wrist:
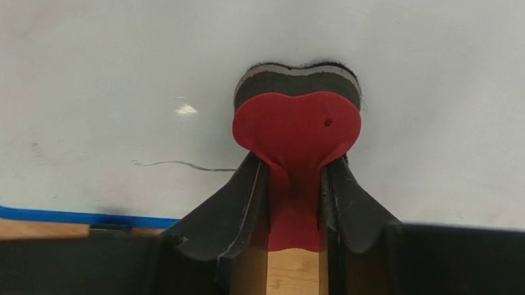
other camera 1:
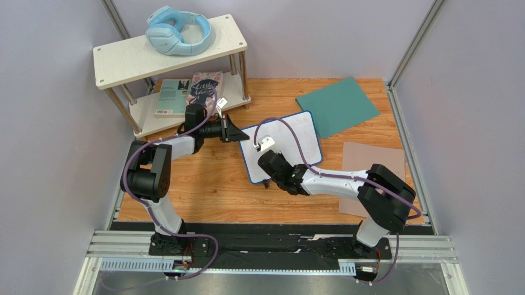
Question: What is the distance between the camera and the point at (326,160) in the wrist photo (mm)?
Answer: Approximately 121mm

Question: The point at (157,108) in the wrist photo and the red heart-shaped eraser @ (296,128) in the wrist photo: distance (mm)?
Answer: Approximately 49mm

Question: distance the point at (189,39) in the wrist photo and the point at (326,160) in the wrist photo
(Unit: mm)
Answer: Approximately 53mm

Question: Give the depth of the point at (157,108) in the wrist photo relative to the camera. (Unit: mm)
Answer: Approximately 140mm

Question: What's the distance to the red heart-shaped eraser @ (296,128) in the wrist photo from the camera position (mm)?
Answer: Approximately 118mm

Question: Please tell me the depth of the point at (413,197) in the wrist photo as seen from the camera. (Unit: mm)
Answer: Approximately 183mm

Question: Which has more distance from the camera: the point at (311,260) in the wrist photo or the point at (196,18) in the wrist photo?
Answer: The point at (311,260) in the wrist photo

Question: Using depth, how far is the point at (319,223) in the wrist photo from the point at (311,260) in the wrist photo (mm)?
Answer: Approximately 93mm

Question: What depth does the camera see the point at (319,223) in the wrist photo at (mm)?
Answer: Approximately 129mm

